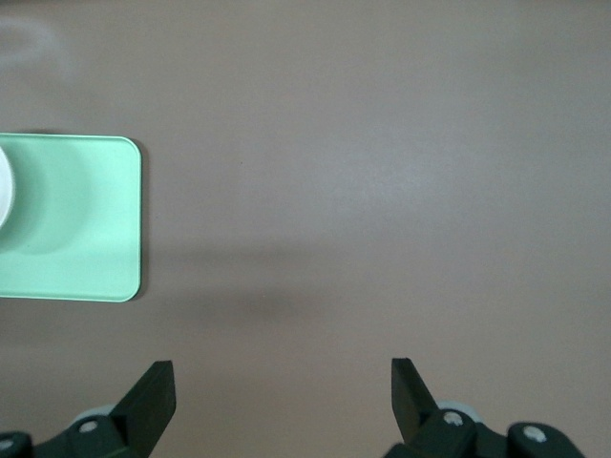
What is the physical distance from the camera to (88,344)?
612 mm

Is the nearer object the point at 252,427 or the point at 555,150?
the point at 555,150

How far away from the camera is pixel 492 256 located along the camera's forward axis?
578mm

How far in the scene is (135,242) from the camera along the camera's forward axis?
0.595m

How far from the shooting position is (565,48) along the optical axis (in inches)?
21.84

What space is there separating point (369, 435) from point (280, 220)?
382 mm

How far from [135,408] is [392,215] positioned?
50.8 centimetres

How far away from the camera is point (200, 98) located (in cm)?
58.0

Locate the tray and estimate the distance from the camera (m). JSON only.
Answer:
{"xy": [87, 219], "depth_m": 0.595}

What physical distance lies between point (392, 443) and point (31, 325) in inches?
24.86

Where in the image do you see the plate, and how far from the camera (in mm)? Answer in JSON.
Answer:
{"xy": [5, 191], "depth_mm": 594}

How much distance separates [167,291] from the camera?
0.601 m

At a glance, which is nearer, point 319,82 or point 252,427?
point 319,82

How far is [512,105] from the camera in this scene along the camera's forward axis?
0.563 m

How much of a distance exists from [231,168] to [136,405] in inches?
19.59

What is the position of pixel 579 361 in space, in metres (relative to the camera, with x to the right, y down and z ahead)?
(0.433, 0.208, 0.582)

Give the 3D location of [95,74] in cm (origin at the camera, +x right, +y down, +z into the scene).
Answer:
(-33.8, -24.9, 58.4)

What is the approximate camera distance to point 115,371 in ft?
2.011
